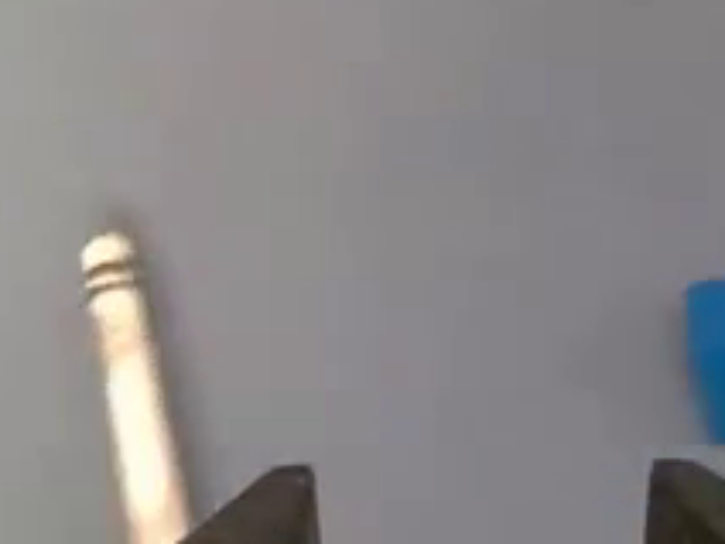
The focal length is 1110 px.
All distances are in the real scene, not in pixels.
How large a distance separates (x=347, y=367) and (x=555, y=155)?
5.4cm

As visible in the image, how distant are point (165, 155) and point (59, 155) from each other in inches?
0.91

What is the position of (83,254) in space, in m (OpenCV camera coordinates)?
(-0.052, -0.003, 0.210)

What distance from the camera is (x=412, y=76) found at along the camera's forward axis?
8.55 inches

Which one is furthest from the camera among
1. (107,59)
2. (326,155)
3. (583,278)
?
(107,59)

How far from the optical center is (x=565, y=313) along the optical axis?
0.602ft

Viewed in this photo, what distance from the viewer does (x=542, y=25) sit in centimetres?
21.7

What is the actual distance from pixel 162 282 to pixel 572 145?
7.8 centimetres

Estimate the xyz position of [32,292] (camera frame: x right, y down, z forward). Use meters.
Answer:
(-0.062, 0.004, 0.209)

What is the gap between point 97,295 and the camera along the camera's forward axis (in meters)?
0.203

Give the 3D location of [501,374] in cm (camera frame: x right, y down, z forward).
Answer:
(2.3, 1.7, 18.0)

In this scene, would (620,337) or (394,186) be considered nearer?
(620,337)

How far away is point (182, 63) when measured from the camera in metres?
0.232

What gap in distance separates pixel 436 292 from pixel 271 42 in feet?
0.231

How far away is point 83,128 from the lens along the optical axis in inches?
8.97

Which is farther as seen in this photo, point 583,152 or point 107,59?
point 107,59

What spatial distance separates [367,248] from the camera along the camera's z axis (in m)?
0.199

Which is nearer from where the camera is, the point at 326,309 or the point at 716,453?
the point at 716,453

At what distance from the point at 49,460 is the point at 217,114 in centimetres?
7.6

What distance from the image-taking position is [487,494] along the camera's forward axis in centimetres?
17.0

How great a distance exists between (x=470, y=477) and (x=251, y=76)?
0.097 meters

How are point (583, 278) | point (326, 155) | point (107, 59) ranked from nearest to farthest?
point (583, 278) → point (326, 155) → point (107, 59)

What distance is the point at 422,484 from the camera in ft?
0.568
